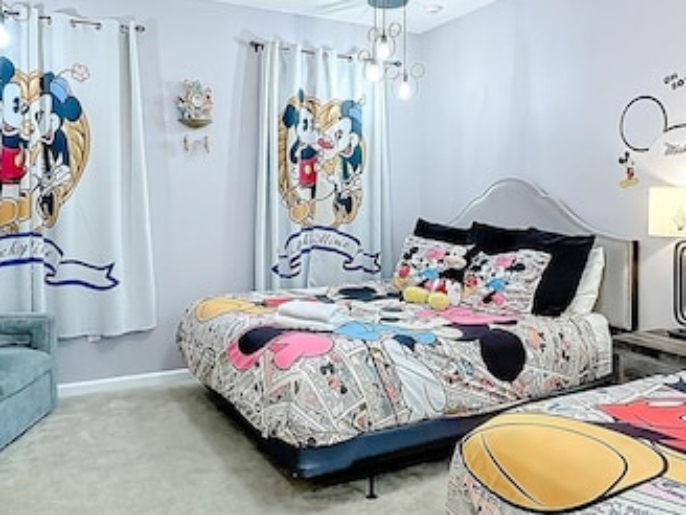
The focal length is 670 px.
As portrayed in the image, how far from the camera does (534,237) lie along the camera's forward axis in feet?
12.1

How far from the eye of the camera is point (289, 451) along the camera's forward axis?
2.76 meters

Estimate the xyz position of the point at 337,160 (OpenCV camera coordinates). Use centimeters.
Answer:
(-2, -74, 502)

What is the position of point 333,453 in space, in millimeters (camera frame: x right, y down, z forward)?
(-12, 742, 2732)

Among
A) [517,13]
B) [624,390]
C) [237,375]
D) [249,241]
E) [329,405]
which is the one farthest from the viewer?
[249,241]

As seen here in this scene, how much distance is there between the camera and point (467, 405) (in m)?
2.89

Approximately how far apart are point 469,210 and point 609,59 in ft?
5.19

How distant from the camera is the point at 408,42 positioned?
5.24 m

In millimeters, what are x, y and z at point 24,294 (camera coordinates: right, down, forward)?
(-1804, 180, 4364)

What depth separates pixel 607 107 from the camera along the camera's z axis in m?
3.45

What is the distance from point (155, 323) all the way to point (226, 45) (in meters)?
1.92

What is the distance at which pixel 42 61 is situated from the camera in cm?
428

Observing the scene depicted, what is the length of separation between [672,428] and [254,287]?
3637 millimetres

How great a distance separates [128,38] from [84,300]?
165 centimetres

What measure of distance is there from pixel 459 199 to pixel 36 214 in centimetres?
269

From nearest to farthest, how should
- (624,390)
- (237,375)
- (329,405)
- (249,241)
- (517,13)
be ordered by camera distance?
(624,390)
(329,405)
(237,375)
(517,13)
(249,241)

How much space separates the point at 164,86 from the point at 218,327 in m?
1.90

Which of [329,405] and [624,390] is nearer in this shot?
[624,390]

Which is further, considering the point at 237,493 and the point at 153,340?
the point at 153,340

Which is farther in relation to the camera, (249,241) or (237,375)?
(249,241)

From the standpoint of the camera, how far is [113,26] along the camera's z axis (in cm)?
441

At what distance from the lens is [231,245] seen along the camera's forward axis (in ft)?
16.0

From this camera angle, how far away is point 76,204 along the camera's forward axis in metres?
4.44
